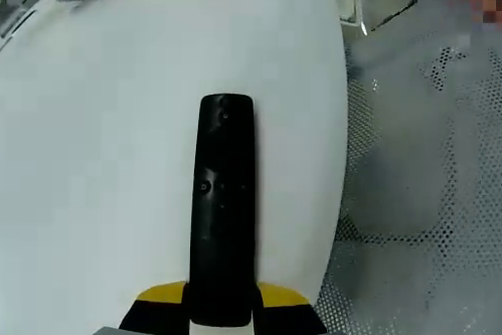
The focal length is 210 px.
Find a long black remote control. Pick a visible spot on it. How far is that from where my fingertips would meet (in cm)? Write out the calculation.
Where the fingertips would meet: pixel (221, 258), depth ≈ 12.4 cm
Long black remote control: pixel (221, 286), depth ≈ 10.3 cm
Ahead = object depth - fingertip depth = 10.3 - 12.4 = -2.1 cm
Right of the fingertips ≈ 0.0 cm
Down from the fingertips ≈ 0.8 cm
Total distance = sqrt(ahead^2 + right^2 + down^2) = sqrt((-2.1)^2 + 0.0^2 + 0.8^2) = 2.2 cm
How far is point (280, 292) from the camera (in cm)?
8.9
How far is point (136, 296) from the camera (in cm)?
12.3
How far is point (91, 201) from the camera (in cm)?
14.2
